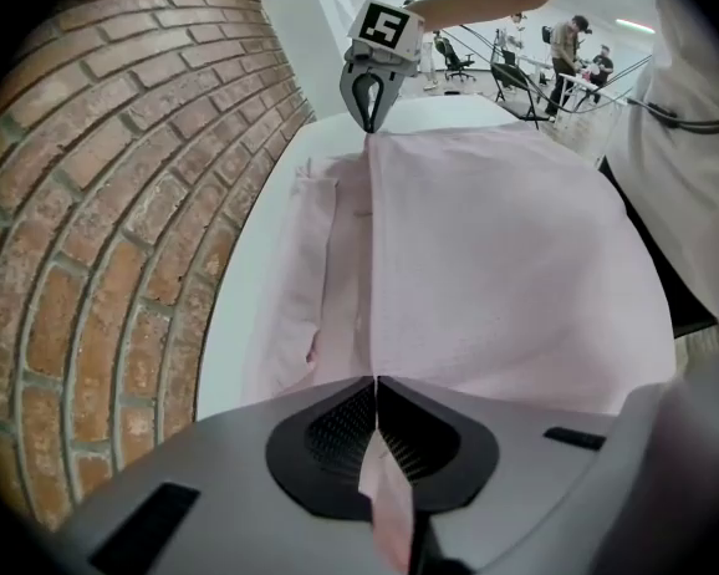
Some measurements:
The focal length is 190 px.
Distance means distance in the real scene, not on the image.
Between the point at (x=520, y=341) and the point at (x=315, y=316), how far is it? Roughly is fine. 18 centimetres
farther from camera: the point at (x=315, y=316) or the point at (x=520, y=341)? the point at (x=315, y=316)
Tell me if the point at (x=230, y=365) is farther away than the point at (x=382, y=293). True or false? true
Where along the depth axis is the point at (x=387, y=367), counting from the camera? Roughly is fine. 14 centimetres
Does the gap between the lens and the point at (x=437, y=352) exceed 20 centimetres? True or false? false
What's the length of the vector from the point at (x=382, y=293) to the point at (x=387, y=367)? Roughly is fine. 6 centimetres
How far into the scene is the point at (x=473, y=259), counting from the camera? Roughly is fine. 15 centimetres
